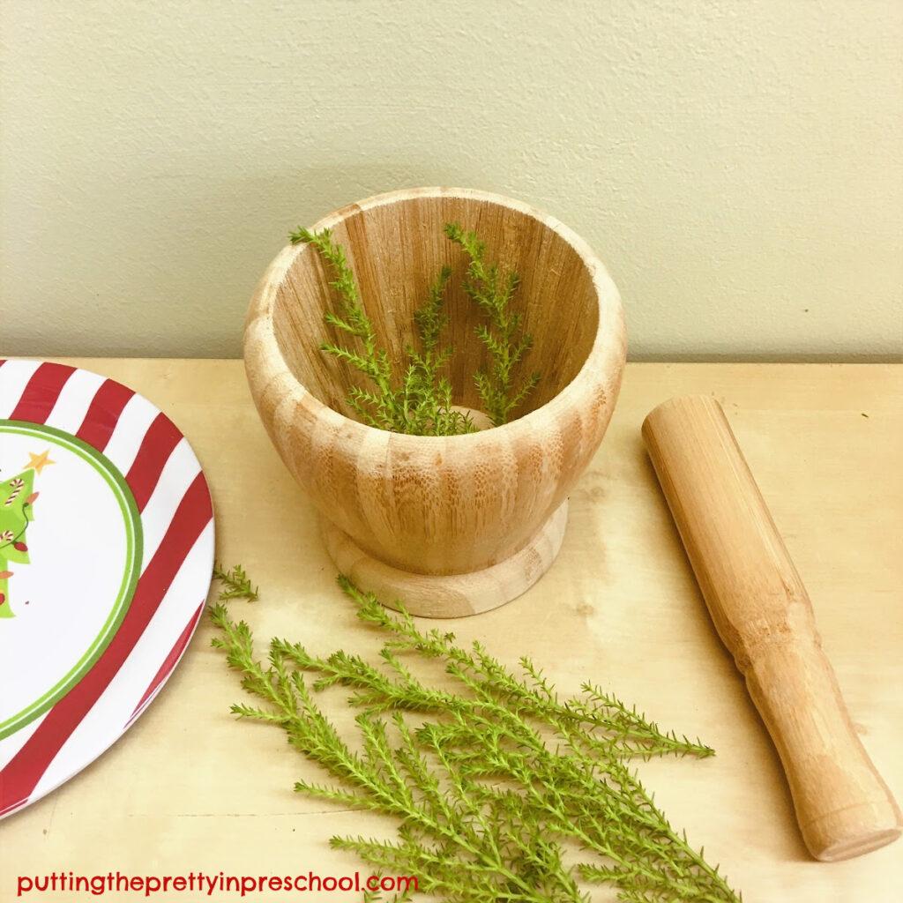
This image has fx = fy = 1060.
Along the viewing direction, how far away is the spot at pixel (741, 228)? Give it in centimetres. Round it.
approximately 47 cm

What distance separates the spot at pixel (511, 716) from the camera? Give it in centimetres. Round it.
approximately 38 cm

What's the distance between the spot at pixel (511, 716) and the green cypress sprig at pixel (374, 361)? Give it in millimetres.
approximately 144 mm

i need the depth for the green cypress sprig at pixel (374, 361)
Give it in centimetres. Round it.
approximately 41 cm

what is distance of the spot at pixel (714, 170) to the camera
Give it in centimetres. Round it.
approximately 45 cm

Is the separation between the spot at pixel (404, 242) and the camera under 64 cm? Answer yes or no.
yes

